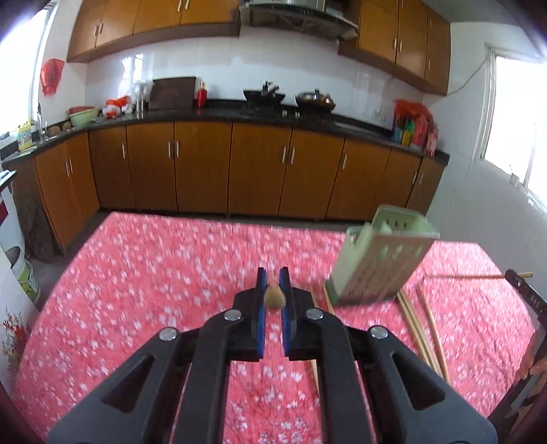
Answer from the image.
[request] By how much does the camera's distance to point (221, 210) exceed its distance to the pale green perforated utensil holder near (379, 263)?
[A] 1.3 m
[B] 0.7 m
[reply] [A] 1.3 m
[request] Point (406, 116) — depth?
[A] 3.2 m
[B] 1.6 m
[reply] [B] 1.6 m
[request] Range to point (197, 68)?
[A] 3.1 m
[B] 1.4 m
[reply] [B] 1.4 m
